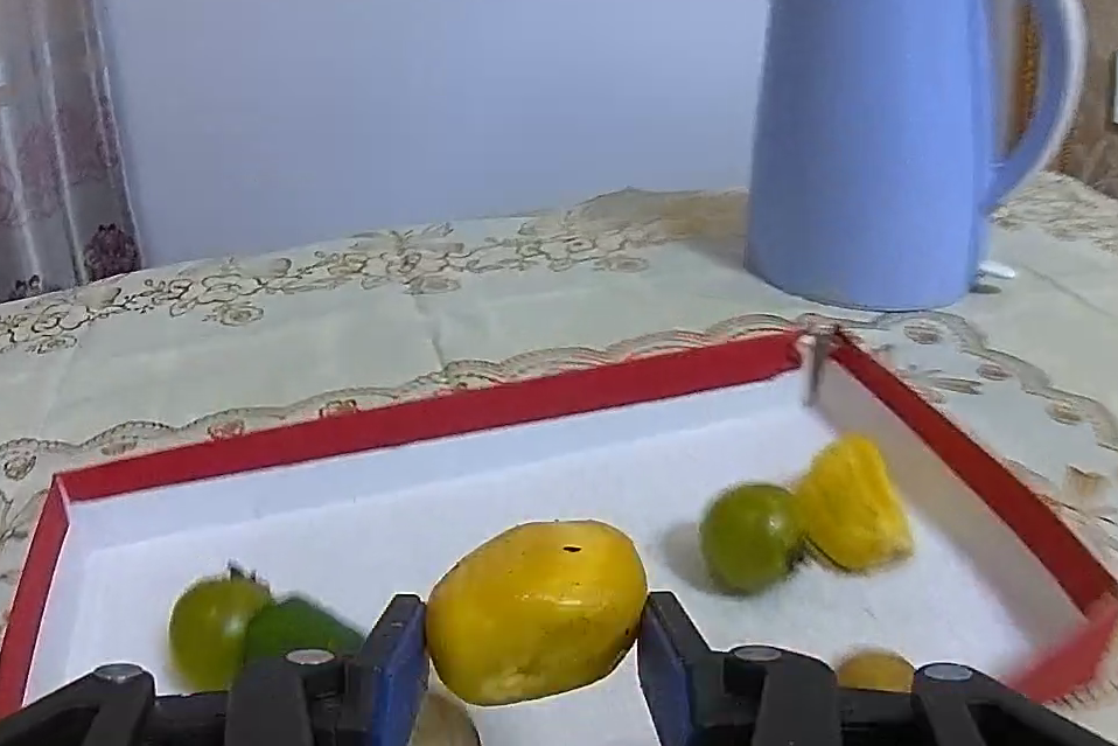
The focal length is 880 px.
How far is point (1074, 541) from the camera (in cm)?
23.6
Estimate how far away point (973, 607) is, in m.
0.260
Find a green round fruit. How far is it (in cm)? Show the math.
Pixel: (750, 527)
Opposite edges: (738, 485), (764, 587)
Size in the image = √((764 − 738)² + (587 − 485)²) = 105 px
True size ≈ 3.3 cm
Distance = focal length × true size ÷ size in the image = 880 × 3.3 ÷ 105 = 27.7 cm
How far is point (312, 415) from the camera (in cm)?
39.3
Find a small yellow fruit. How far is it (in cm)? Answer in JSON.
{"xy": [854, 516], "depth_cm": 27.9}
